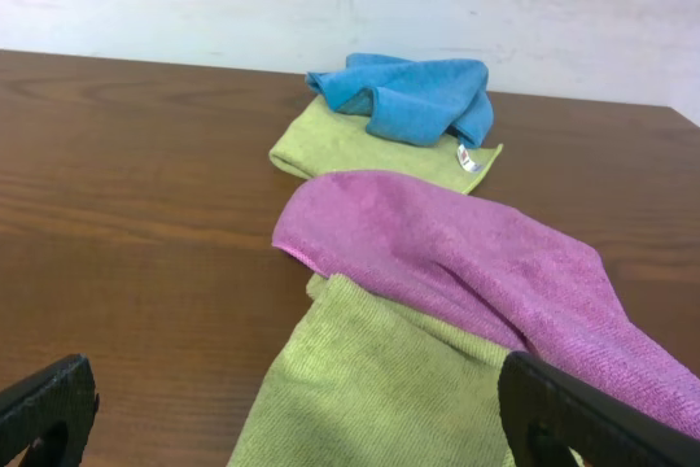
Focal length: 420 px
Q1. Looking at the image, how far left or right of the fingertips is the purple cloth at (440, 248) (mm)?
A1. Right: 94 mm

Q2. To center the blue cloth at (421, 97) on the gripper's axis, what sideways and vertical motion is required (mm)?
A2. Right: 137 mm, then up: 15 mm

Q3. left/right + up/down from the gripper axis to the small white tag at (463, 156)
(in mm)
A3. Right: 178 mm, then down: 39 mm

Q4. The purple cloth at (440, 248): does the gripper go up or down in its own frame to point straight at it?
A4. Down

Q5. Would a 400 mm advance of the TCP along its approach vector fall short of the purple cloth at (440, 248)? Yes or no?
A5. No

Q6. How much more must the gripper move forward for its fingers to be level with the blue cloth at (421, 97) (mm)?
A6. 393 mm

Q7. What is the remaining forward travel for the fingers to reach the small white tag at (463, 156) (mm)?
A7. 360 mm

